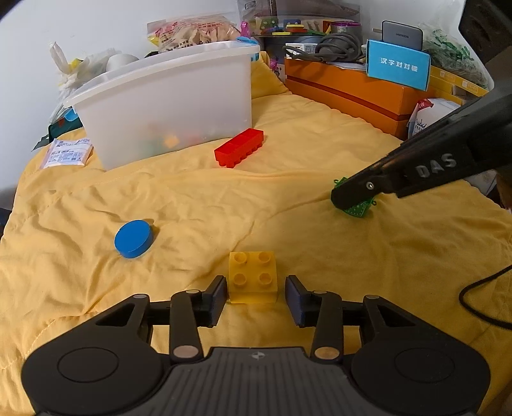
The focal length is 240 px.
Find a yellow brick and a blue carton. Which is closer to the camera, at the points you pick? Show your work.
Yellow brick: at (252, 281), depth ~ 14.5 cm
Blue carton: at (398, 63), depth ~ 23.5 cm
Depths: 14.5 < 23.5
Closer: yellow brick
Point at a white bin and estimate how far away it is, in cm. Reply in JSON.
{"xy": [166, 103], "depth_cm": 26.4}
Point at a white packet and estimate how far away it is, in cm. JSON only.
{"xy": [67, 156], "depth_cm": 32.9}
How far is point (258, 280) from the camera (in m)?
0.142
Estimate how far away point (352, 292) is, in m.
0.153
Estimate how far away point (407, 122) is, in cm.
29.2
